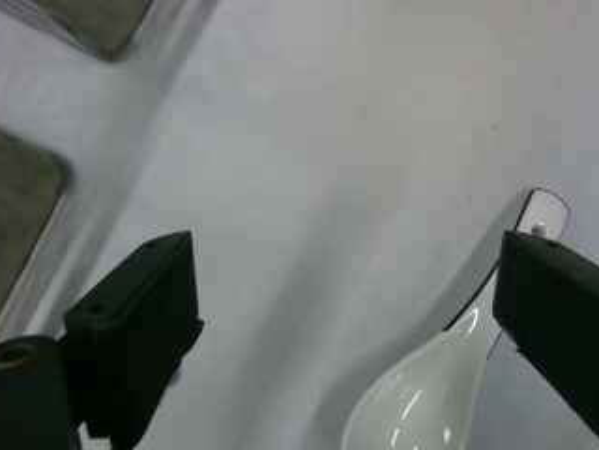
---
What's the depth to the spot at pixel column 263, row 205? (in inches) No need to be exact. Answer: 7 inches.
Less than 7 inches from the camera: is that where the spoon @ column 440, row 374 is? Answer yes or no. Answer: Yes.
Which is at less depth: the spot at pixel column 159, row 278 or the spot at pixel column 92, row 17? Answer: The spot at pixel column 159, row 278.
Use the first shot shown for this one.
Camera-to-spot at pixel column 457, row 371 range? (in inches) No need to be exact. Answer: 6 inches.
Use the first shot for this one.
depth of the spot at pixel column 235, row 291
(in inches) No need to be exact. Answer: 6 inches.
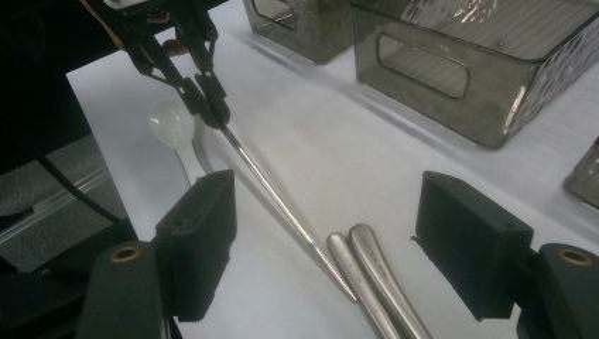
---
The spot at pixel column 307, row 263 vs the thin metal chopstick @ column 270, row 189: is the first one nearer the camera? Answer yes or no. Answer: Yes.
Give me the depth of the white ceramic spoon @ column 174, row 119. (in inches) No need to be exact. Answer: 12 inches.
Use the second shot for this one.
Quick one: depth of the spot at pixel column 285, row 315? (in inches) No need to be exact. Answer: 7 inches.
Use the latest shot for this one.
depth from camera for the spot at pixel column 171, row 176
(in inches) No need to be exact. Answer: 11 inches.
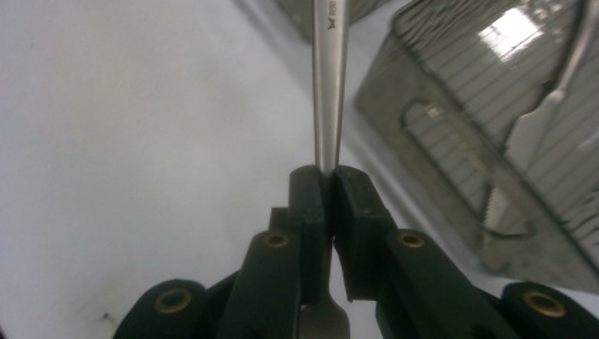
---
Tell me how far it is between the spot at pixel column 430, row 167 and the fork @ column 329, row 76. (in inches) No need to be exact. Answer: 5 inches.
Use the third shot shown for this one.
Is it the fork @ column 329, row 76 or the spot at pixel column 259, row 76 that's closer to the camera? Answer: The fork @ column 329, row 76.
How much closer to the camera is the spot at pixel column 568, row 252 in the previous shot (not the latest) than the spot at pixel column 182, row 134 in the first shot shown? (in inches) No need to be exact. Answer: 4 inches.
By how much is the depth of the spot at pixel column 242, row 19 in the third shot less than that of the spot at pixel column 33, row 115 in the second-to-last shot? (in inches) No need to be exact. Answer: 35 inches.
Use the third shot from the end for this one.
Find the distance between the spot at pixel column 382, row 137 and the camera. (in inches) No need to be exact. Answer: 6 inches.
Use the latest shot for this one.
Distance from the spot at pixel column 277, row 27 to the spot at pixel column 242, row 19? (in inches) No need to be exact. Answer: 1 inch.
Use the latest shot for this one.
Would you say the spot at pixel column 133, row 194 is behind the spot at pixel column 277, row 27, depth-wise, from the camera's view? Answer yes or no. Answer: No.
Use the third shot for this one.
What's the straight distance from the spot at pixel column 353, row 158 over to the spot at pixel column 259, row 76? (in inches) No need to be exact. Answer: 3 inches.
